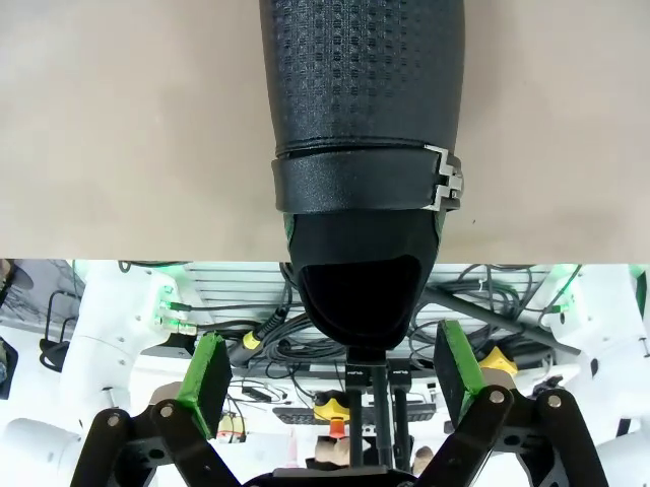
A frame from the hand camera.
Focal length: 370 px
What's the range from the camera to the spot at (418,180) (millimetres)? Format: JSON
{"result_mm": 124}
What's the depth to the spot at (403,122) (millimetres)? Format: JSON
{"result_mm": 118}
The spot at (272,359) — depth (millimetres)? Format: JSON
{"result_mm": 721}
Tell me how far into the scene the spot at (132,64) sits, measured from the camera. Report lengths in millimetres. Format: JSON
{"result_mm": 164}
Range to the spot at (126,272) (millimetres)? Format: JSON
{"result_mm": 513}
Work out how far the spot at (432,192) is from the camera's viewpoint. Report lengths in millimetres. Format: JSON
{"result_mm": 129}
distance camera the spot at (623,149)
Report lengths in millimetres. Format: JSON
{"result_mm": 188}
